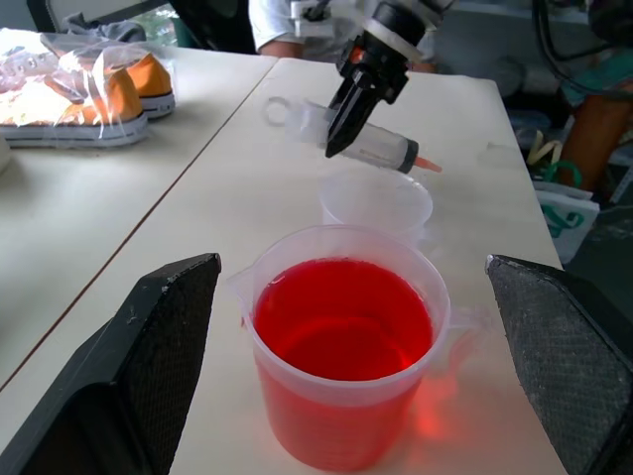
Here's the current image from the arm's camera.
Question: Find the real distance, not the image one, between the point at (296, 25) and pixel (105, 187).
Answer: Approximately 66.9 cm.

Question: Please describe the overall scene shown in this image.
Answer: A translucent plastic cup of red liquid stands on a pale tabletop between two dark gripper fingers. Behind it are another translucent cup, a syringe-like tool and a second black robotic gripper. Orange shoes in a clear plastic bag rest on the left, and part of a person is visible in the background.

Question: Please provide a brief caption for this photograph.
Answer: Cup of red liquid between gripper jaws

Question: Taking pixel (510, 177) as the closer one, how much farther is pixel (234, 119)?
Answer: That's about 7.1 cm.

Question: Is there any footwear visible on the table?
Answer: Yes, on the left side.

